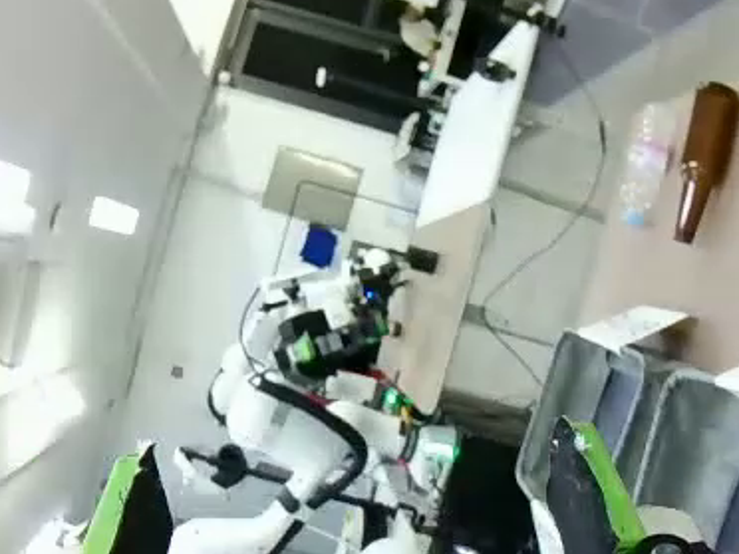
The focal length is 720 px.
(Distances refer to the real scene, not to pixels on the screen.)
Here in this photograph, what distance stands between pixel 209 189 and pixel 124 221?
1.360 meters

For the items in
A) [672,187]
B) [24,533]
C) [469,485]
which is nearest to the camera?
[672,187]

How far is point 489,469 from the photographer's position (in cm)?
198.5

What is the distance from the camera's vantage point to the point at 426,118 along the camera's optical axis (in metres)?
5.612

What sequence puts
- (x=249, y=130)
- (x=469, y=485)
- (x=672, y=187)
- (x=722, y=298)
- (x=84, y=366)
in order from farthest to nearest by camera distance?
1. (x=249, y=130)
2. (x=84, y=366)
3. (x=469, y=485)
4. (x=672, y=187)
5. (x=722, y=298)

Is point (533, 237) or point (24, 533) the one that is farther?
point (24, 533)

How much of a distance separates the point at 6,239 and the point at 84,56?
0.951 m

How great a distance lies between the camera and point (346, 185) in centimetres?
600.4

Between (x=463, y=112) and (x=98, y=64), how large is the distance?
1925mm

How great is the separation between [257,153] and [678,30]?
3.926m

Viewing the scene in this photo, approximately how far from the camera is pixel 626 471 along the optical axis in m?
0.691

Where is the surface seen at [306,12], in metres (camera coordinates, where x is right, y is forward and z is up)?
(-0.514, 5.886, 2.252)

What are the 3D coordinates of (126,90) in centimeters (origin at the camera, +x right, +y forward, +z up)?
(-137.4, 387.2, 106.9)

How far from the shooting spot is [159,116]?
15.313ft

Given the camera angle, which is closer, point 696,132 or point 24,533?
point 696,132

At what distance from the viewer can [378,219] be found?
602.4 cm

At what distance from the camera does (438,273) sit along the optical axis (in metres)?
2.264

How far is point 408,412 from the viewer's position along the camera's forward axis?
2.111m

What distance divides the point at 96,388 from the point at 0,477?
5.359ft

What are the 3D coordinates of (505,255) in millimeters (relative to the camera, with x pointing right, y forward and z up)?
(644, 3385, 103)

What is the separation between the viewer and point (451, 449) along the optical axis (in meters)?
1.929

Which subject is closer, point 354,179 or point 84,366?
point 84,366

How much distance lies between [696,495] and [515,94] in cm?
143.0
